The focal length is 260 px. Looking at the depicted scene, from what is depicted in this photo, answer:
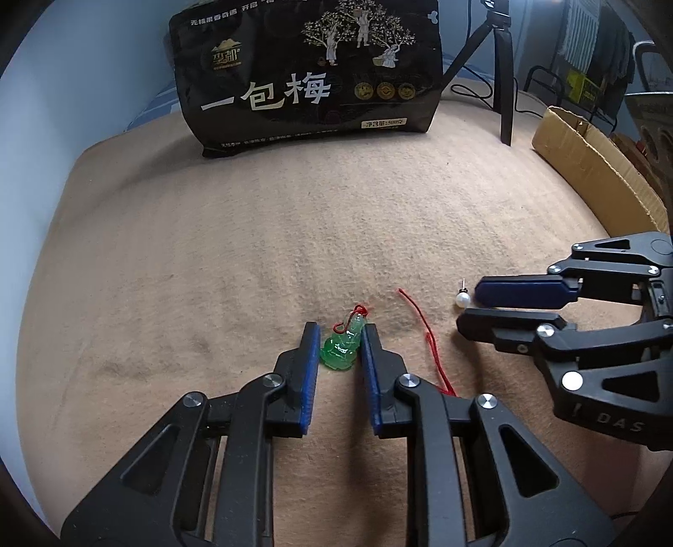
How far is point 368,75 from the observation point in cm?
18.1

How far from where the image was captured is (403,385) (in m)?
0.076

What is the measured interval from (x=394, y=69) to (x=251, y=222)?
18.1 centimetres

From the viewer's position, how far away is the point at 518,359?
11.0cm

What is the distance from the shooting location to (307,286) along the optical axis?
137 mm

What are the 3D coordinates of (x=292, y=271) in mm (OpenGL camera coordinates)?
(-25, -3, -142)

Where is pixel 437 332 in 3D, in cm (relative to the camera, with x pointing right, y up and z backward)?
(5.1, -3.4, -12.2)

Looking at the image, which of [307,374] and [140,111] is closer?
[307,374]

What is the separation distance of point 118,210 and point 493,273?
0.311 meters

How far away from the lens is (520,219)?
0.167 metres

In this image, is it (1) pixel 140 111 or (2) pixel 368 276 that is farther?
(1) pixel 140 111

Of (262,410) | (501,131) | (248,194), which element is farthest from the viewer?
(501,131)

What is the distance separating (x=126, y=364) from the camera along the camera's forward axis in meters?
0.106

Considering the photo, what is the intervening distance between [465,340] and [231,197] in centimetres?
18.0

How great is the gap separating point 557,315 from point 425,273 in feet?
0.255

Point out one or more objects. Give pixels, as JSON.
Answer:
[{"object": "brown corrugated cardboard box", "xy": [589, 169]}, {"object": "thin red cord", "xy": [433, 344]}]

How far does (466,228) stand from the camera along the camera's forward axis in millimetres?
160

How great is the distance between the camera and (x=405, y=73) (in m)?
0.180
